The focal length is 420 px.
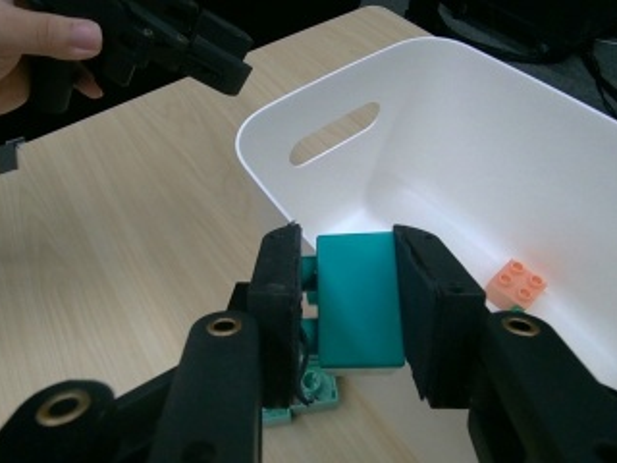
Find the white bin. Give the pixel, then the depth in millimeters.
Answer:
[481, 126], 304 millimeters

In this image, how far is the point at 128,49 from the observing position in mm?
232

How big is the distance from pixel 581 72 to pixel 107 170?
181.6cm

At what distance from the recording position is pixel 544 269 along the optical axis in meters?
0.320

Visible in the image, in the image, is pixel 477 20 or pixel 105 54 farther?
pixel 477 20

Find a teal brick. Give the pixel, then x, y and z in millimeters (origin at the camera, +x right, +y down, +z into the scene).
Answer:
[359, 299], at (11, 15, 93)

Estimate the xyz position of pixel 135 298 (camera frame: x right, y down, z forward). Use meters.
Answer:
(-0.142, 0.055, 0.345)

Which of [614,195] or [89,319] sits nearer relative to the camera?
[614,195]

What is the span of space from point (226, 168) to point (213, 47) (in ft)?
0.590

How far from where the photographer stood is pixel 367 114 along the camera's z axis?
0.469 meters

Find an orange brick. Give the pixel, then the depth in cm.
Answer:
(517, 282), 31.2 cm

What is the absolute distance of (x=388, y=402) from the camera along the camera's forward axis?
9.47 inches

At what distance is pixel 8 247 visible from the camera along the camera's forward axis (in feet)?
1.245

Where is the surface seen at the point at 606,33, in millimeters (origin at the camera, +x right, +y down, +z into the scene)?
(1243, -825, 1730)

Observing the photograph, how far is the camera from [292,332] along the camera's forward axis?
0.075m

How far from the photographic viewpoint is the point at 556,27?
5.243 feet

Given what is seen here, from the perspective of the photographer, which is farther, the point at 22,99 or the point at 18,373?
the point at 18,373

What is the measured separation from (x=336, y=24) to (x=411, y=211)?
0.348 metres

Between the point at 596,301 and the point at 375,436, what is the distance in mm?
183

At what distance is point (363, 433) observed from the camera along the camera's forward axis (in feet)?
0.910
